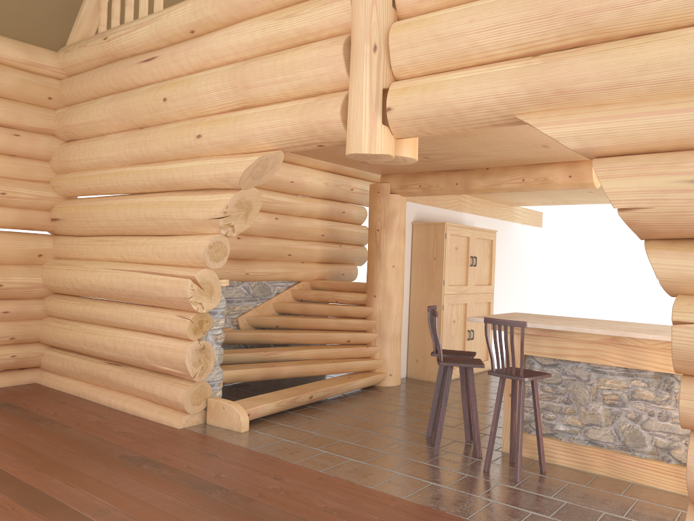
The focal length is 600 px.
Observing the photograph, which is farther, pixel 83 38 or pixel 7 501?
pixel 83 38

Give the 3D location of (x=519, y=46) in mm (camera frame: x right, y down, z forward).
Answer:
(1170, -1451, 4078)

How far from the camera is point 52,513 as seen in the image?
3.98 meters

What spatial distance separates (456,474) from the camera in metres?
5.05

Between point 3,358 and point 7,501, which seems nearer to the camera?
point 7,501

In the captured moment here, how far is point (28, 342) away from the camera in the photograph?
313 inches

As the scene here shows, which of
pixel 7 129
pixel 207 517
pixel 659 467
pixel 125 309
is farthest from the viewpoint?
pixel 7 129

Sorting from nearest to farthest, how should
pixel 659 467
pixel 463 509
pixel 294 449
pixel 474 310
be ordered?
pixel 463 509 < pixel 659 467 < pixel 294 449 < pixel 474 310

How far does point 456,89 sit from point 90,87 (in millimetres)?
5245

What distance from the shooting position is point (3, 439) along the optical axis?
551cm

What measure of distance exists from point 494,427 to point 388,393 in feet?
10.2

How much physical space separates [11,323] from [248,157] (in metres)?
4.33

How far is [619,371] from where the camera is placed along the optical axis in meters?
5.17

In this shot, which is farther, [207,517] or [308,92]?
[308,92]

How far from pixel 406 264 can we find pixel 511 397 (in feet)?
13.6

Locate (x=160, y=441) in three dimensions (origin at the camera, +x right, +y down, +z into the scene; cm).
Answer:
(-174, 169, 561)

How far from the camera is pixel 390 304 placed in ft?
28.5

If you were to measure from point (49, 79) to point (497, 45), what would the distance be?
20.7 ft

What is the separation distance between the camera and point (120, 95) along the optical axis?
23.1 ft

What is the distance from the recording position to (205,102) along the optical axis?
6076 mm

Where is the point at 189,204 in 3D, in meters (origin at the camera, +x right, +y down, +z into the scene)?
(-1.64, -0.58, 6.27)

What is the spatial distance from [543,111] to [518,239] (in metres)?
9.06

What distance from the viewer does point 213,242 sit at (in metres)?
6.09
